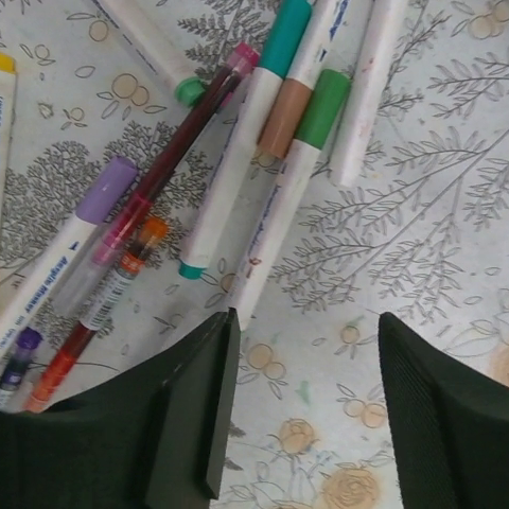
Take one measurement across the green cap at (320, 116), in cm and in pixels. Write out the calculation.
Real span ≈ 3.0 cm
Opposite edges: (309, 143), (339, 72)
Span in the image = sqrt((339 - 309)^2 + (143 - 72)^2) = 77 px
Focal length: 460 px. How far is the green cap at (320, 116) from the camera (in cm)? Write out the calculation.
Distance = focal length * real span / span in the image = 460 * 3.0 / 77 = 17.9 cm
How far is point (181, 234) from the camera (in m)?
0.204
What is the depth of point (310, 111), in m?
0.184
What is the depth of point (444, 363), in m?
0.100
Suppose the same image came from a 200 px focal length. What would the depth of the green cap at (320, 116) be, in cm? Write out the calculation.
Distance = focal length * real span / span in the image = 200 * 3.0 / 77 = 7.8 cm
